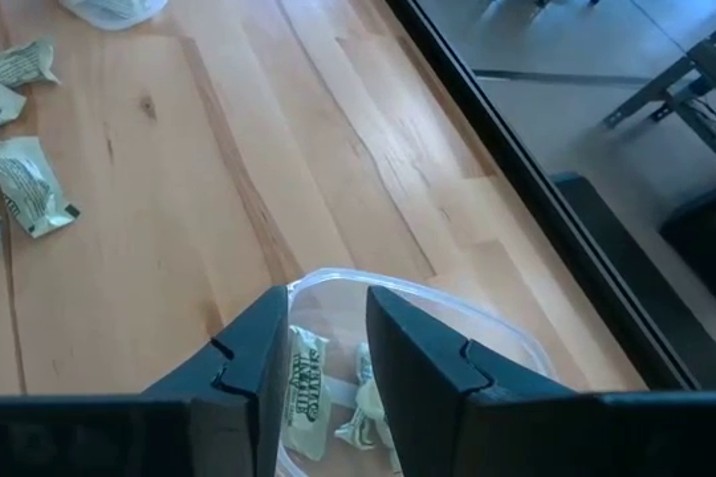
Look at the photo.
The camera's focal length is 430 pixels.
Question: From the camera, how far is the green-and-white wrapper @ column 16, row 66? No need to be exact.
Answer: 231 mm

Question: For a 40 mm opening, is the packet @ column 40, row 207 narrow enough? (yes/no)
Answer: Yes

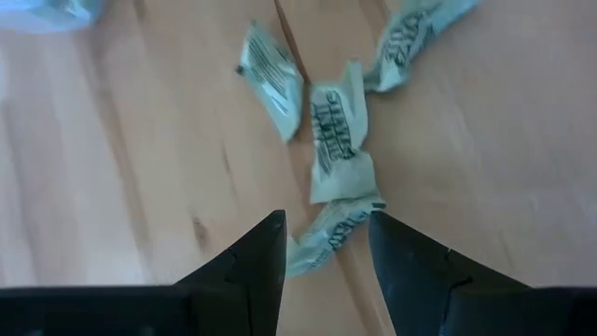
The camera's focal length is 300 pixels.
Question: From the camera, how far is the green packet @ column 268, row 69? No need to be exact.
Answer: 142 mm

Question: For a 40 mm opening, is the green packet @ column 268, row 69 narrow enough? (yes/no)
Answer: Yes

